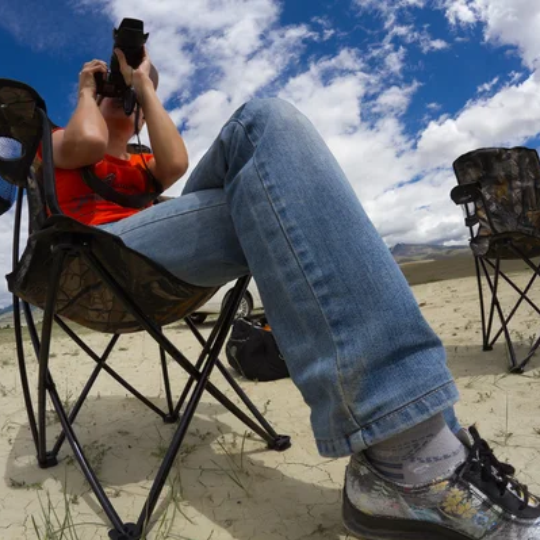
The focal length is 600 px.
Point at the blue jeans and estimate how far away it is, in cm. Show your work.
Position in the image: (305, 275)
Endpoints: (210, 148), (454, 429)
Apparent size = sqrt((454 - 210)**2 + (429 - 148)**2) = 372 px
True size ~ 41.9 cm
Depth = focal length * true size / apparent size = 600 * 41.9 / 372 = 67.6 cm
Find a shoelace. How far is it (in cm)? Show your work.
Position in the image: (494, 468)
Endpoints: (470, 428), (528, 505)
Apparent size = sqrt((528 - 470)**2 + (505 - 428)**2) = 96 px
True size ~ 10.8 cm
Depth = focal length * true size / apparent size = 600 * 10.8 / 96 = 67.5 cm
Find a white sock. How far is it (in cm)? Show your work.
Position in the image: (418, 454)
Endpoints: (371, 463), (463, 444)
Apparent size = sqrt((463 - 371)**2 + (463 - 444)**2) = 94 px
True size ~ 10.4 cm
Depth = focal length * true size / apparent size = 600 * 10.4 / 94 = 66.4 cm
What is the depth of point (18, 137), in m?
0.897
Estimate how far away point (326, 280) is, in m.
0.655
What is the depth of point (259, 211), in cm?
70.0
